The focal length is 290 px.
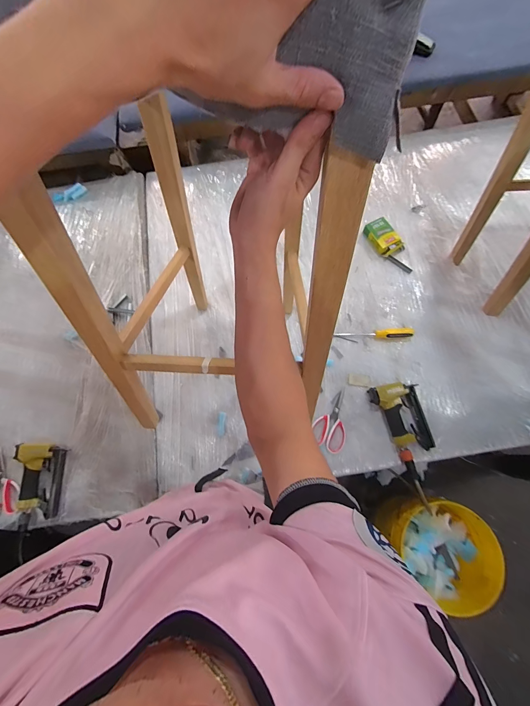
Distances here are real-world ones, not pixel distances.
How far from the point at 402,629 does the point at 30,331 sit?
47.29 inches

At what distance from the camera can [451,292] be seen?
93.1 centimetres

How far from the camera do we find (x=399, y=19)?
0.19 metres

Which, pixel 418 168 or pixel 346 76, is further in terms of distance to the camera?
pixel 418 168

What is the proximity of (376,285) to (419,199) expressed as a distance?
15.19 inches

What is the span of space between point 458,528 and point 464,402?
0.59m

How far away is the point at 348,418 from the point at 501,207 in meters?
0.98

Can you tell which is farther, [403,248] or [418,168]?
[418,168]

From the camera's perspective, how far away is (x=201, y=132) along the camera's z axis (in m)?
1.22

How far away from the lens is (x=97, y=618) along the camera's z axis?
176mm

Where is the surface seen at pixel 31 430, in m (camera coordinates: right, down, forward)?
(-0.691, 0.231, 0.872)

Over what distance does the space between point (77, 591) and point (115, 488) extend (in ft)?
2.37

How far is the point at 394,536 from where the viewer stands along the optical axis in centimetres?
102.2

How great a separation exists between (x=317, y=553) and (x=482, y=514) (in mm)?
1572

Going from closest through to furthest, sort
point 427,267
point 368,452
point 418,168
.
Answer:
point 368,452 < point 427,267 < point 418,168

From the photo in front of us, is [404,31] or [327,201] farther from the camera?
[327,201]

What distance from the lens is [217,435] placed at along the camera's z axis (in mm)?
849

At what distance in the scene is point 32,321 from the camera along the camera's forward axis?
0.97 meters

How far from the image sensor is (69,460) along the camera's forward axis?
830 millimetres

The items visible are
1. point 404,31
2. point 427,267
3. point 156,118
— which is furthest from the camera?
point 427,267

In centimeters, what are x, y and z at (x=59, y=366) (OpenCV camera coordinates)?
(-64.2, 4.1, 92.1)

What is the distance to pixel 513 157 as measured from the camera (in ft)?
2.48

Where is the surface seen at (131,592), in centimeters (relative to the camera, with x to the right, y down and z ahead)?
(-8.9, 16.0, 19.6)
